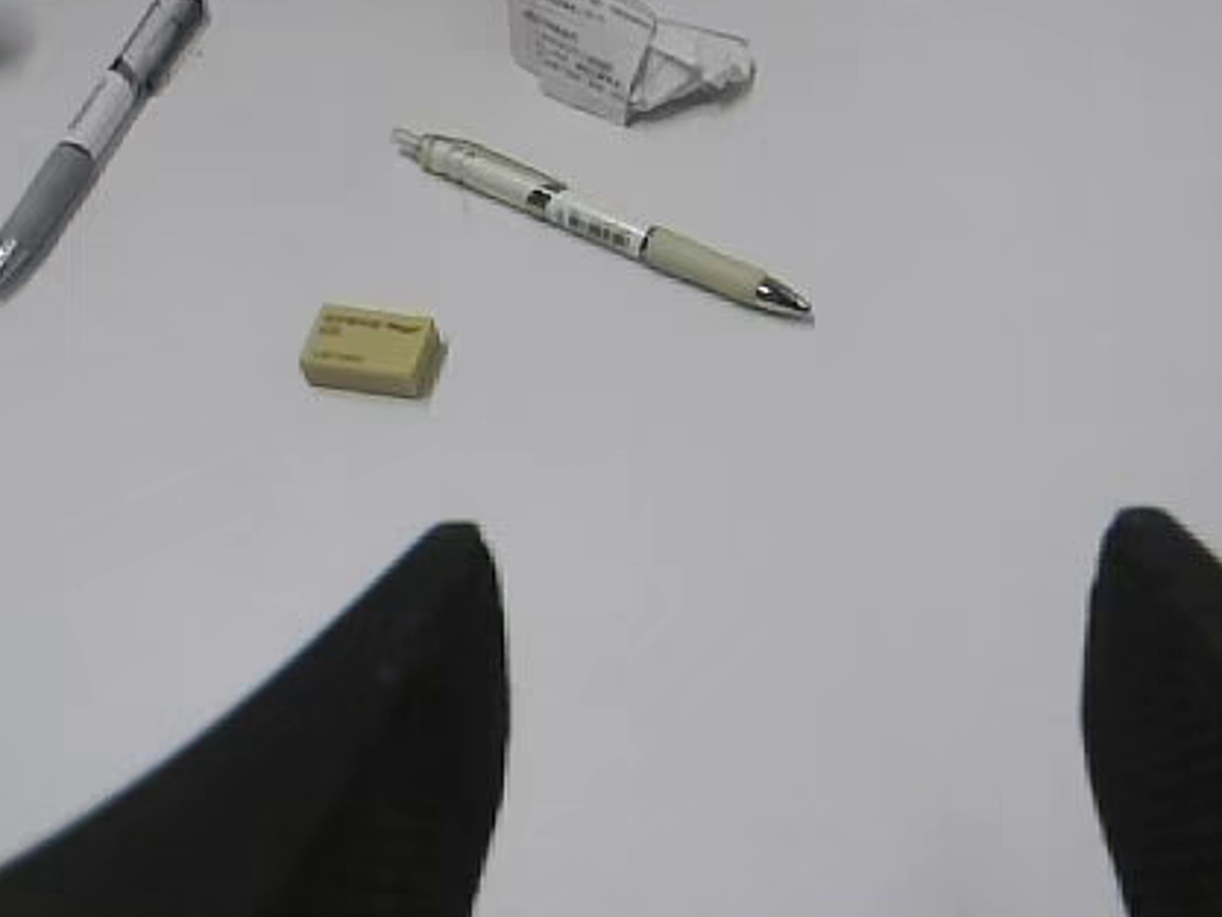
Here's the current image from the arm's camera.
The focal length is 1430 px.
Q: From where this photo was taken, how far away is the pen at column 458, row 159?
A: 447 millimetres
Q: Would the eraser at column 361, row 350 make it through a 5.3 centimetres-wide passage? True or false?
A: True
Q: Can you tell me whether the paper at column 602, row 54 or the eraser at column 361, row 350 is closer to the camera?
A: The eraser
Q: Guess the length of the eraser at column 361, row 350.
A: 36 millimetres
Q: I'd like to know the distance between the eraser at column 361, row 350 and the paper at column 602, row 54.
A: 127 millimetres
